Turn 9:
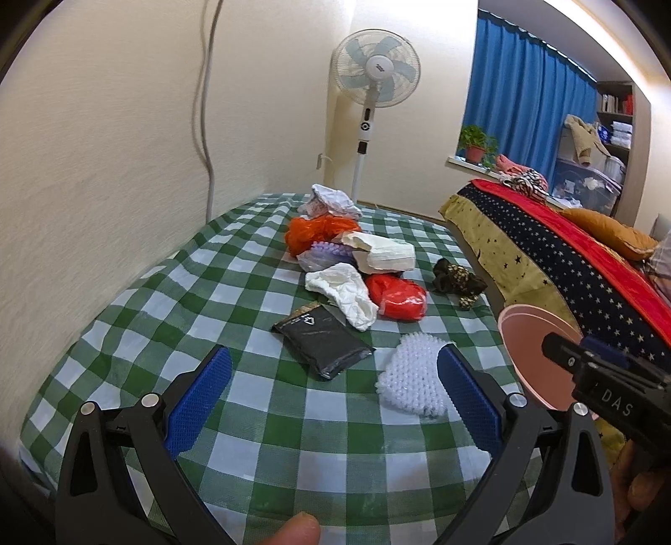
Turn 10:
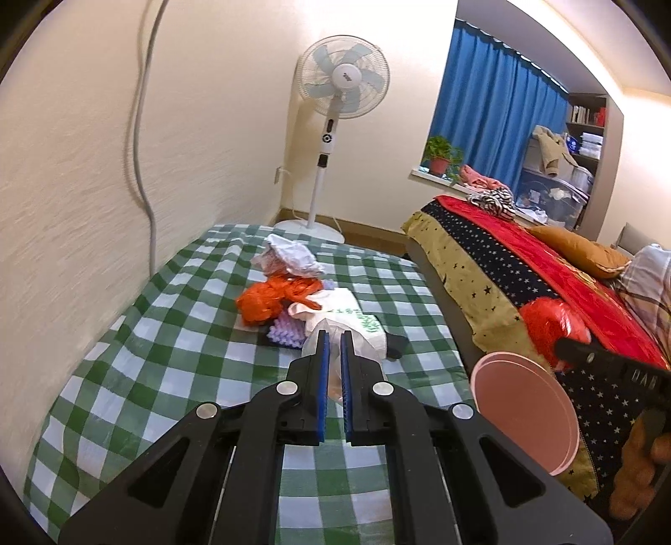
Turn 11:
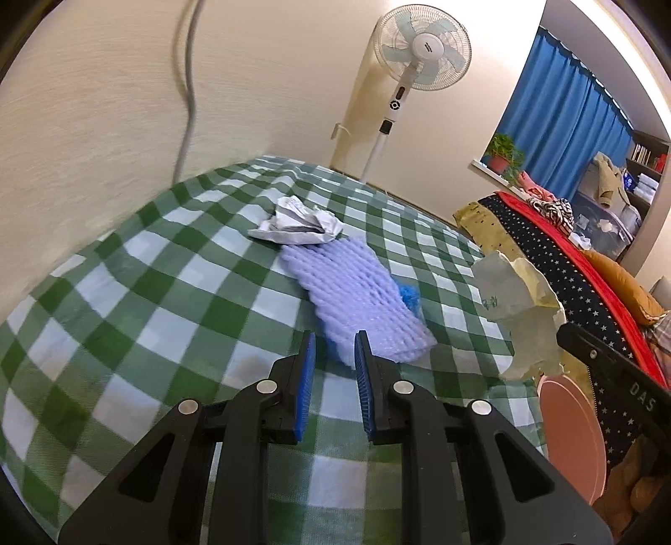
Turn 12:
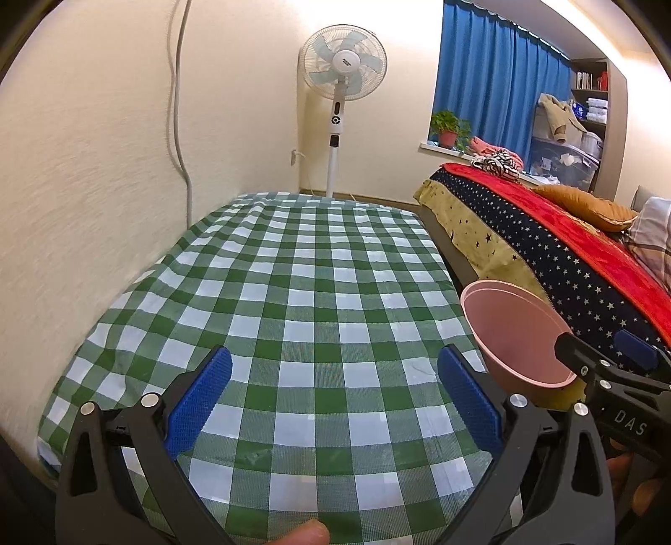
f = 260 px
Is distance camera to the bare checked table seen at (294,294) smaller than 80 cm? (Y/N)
Y
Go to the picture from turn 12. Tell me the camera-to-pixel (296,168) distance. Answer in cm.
145.1 cm
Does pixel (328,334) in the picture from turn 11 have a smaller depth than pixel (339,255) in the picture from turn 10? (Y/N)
Y
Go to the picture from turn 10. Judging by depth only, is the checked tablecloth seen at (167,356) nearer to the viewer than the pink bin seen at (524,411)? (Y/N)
Y
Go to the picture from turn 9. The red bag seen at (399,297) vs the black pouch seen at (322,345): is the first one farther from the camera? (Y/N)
Y
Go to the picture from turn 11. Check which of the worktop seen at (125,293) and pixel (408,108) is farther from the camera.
pixel (408,108)
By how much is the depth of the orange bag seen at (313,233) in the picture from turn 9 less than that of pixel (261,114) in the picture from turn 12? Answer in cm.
37.2 cm
